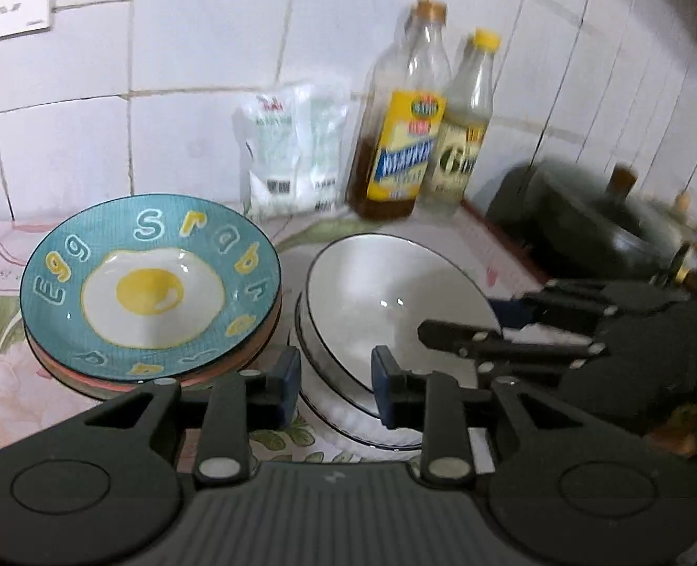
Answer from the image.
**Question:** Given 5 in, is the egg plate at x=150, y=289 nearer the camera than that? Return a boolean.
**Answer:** False

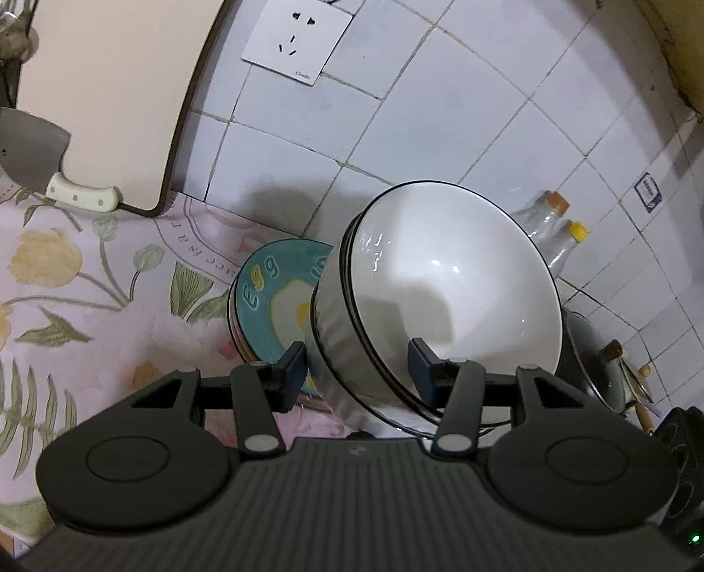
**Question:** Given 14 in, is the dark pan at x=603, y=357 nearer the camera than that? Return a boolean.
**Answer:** False

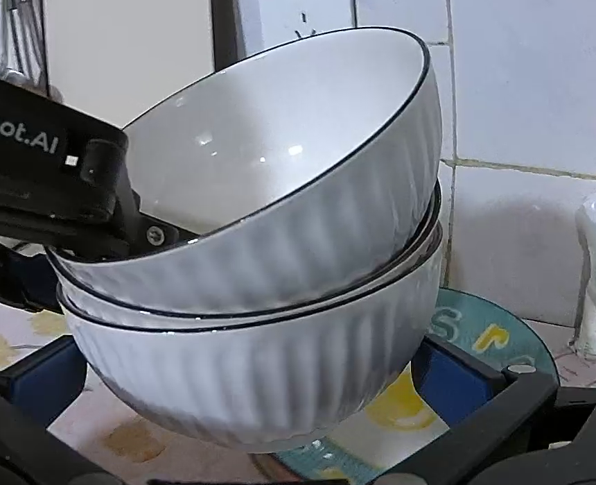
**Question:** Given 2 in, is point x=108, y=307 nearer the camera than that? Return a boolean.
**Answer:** False

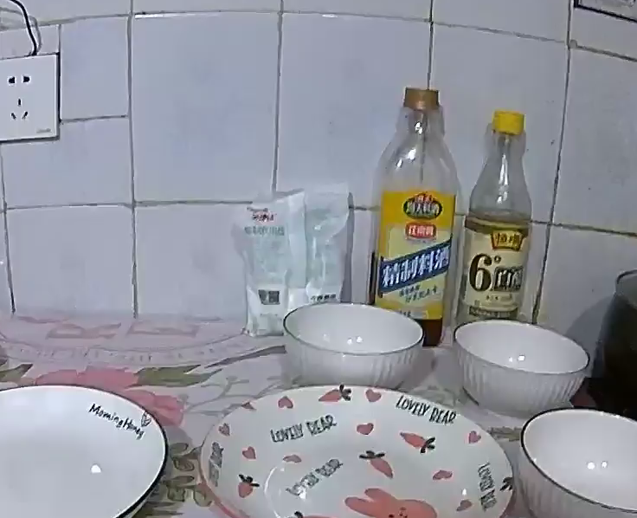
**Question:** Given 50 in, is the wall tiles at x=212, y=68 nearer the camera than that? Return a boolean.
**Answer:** True

